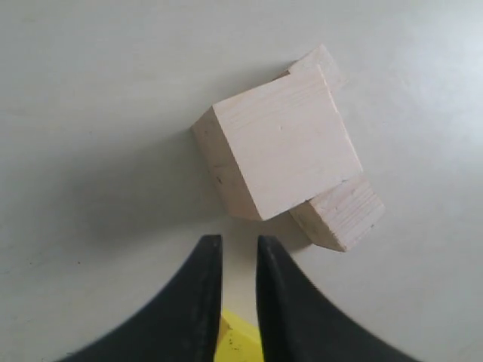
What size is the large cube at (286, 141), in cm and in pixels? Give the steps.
Physical size ≈ 10.1 cm
Endpoints: (211, 173), (341, 119)
Apparent size = √((341 − 211)² + (173 − 119)²) = 141 px
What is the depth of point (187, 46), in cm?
29.9
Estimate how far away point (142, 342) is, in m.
0.062
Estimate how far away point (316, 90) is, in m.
0.240
